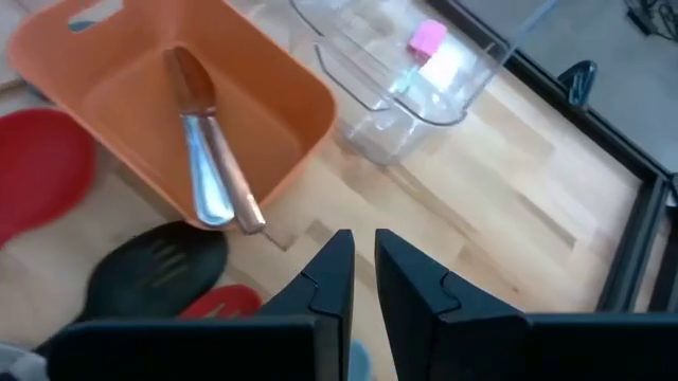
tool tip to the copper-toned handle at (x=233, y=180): 14.3cm
